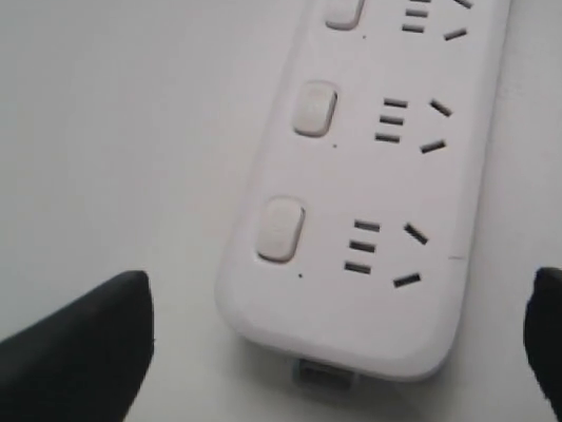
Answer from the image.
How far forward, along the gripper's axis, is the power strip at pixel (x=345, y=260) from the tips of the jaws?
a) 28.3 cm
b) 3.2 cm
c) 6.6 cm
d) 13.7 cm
b
